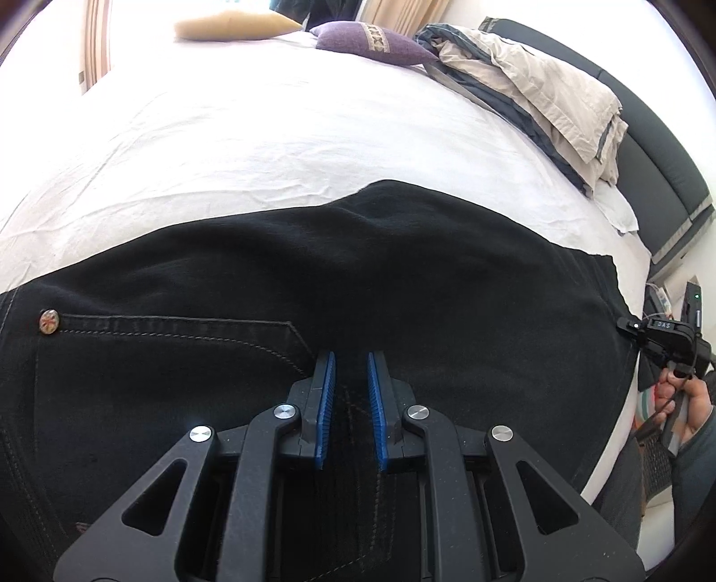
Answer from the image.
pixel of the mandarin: Not visible.
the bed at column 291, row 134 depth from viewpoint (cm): 26.4
